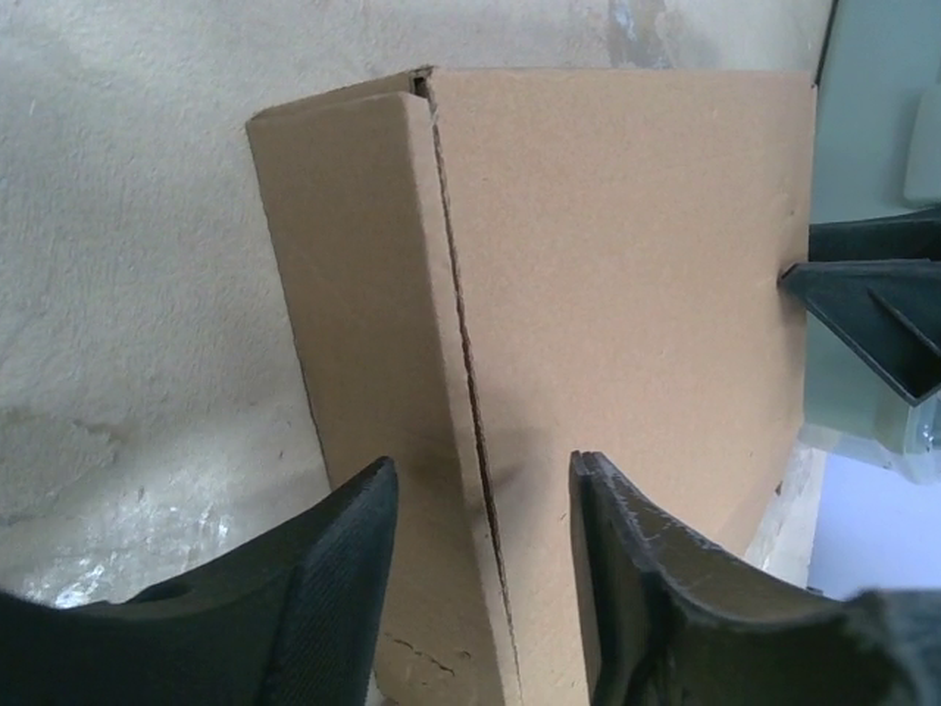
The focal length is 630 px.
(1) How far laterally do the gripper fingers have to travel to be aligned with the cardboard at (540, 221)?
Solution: 11 millimeters to the right
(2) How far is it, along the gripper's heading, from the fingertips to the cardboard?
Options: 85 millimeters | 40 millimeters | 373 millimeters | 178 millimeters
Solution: 40 millimeters
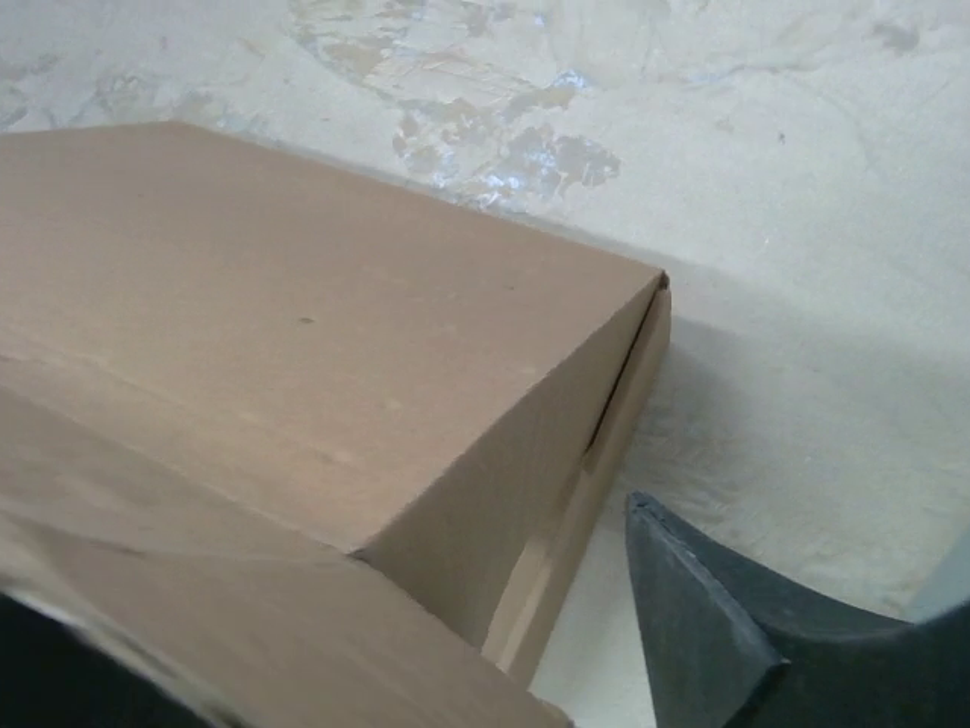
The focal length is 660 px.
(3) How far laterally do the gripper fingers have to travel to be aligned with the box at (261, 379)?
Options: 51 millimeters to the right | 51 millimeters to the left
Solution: 51 millimeters to the left
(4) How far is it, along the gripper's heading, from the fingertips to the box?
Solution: 7 millimeters
